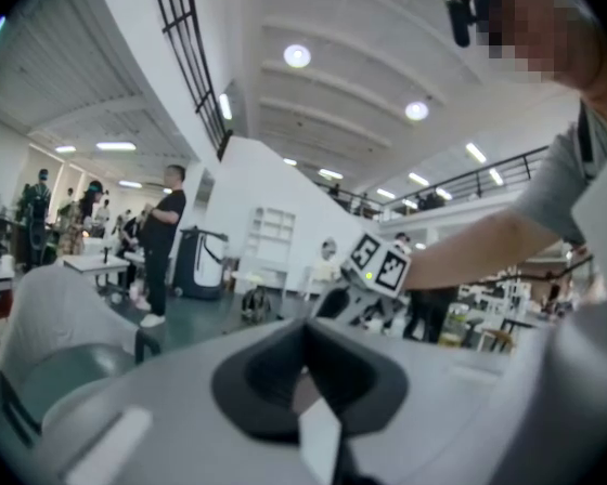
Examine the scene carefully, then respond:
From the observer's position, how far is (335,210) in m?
4.21

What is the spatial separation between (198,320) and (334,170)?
902.0cm

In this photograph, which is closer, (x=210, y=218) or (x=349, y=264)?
(x=349, y=264)

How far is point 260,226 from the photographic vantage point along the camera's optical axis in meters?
3.63

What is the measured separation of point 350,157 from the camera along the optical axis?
23.565 ft

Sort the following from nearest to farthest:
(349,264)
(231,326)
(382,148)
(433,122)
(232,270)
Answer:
(349,264) < (231,326) < (232,270) < (433,122) < (382,148)

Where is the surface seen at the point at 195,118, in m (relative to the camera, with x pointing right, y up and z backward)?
(-1.686, 1.940, -1.891)

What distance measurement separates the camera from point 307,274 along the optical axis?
12.793 ft

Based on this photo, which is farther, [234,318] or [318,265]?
[318,265]

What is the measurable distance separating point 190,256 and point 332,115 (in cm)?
648.9

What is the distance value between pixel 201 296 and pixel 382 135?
782.6cm

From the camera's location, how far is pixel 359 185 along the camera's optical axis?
8.25m

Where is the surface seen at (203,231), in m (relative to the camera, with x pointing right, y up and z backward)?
(-1.518, 0.169, -2.239)

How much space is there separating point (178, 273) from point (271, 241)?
2.04m

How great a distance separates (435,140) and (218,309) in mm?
7154

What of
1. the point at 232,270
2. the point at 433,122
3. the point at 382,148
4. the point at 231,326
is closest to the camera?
the point at 231,326

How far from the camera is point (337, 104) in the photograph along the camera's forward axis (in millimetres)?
4626

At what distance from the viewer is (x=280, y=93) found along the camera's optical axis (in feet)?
14.74

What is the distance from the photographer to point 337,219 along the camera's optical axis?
421.4 centimetres

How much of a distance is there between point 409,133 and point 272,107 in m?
5.25

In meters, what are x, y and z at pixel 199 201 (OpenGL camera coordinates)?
(-3.894, 1.522, -5.432)

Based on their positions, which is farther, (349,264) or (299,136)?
(299,136)

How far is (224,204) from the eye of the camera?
3491mm
